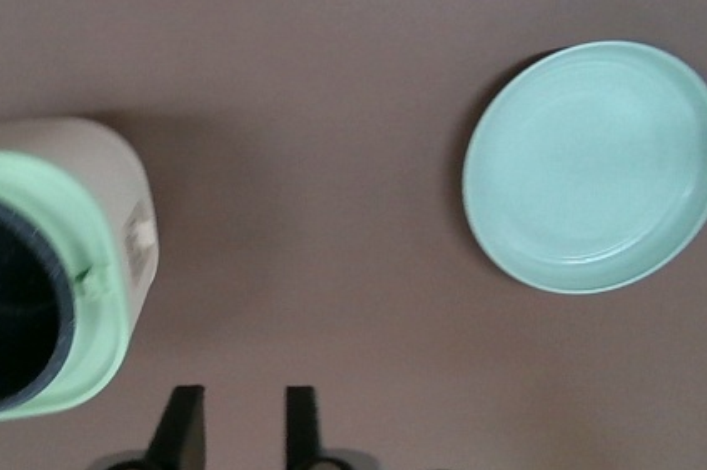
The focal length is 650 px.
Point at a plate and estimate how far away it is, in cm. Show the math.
Position in the image: (594, 165)
Endpoints: (498, 264), (692, 70)
Span in the image = √((692 - 498)² + (264 - 70)²) = 274 px
Physical span ≈ 20.2 cm
Depth = focal length · physical span / span in the image = 650 · 20.2 / 274 = 47.9 cm
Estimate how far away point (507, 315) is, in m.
0.546
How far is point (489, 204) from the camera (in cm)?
50.0
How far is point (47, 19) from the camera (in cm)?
48.0
